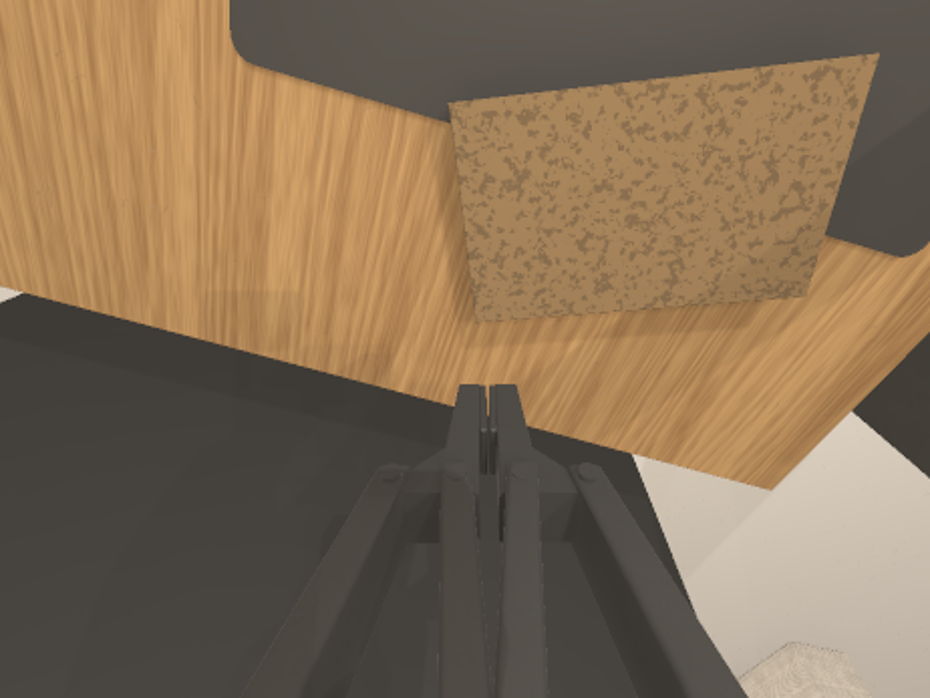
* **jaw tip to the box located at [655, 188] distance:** 13.5 cm
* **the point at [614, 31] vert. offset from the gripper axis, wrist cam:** Up 12.0 cm
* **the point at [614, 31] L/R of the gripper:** Right
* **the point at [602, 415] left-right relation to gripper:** Right
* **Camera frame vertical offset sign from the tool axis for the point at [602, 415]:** Down
